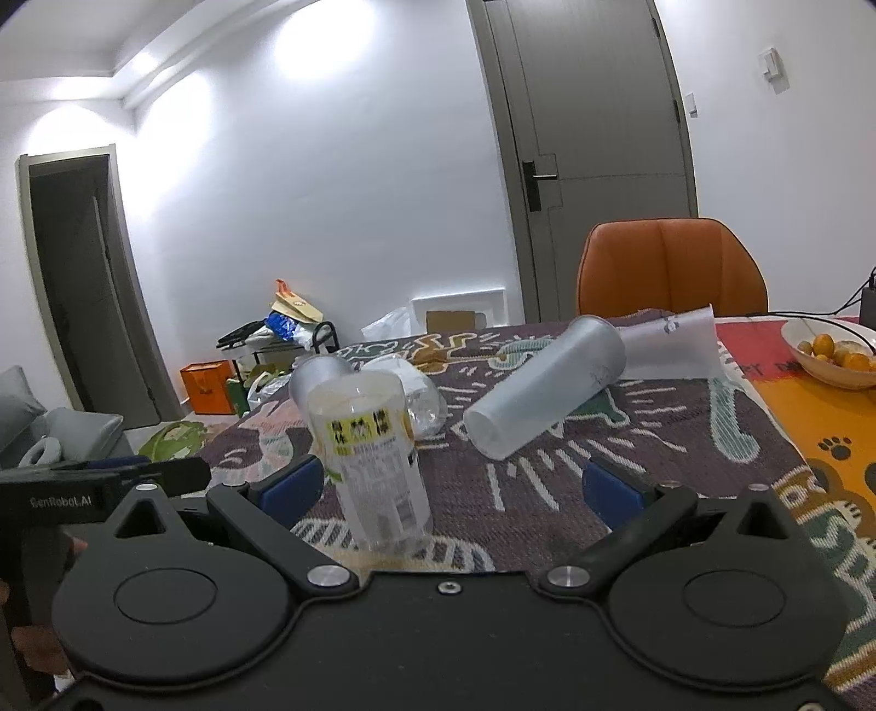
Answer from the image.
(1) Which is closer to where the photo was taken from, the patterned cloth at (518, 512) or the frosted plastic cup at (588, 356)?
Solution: the patterned cloth
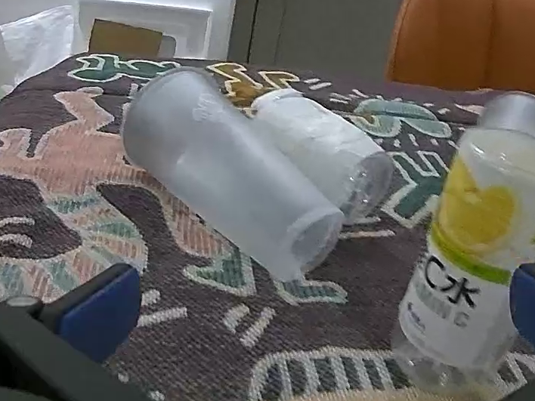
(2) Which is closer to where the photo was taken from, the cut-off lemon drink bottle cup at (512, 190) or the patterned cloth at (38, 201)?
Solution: the cut-off lemon drink bottle cup
